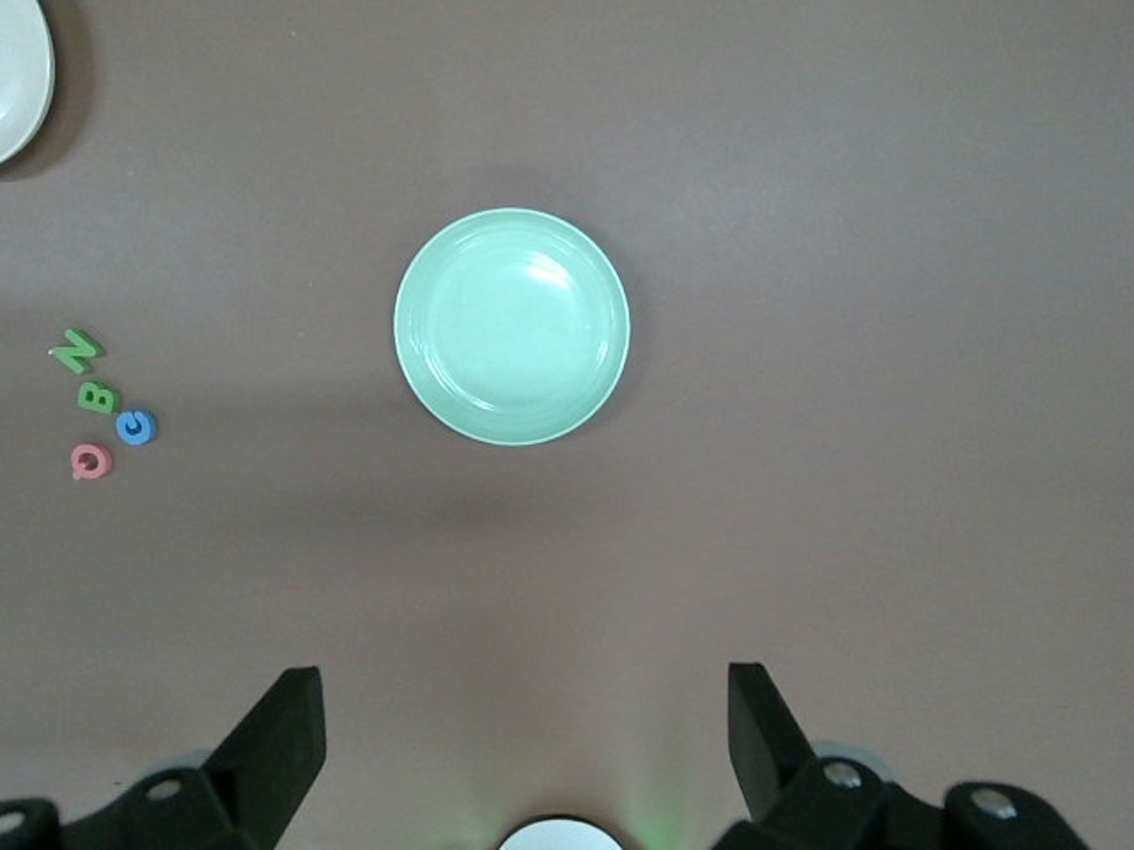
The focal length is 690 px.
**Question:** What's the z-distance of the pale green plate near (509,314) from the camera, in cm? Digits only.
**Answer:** 59.4

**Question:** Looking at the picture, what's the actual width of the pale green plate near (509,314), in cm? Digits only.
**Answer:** 19.7

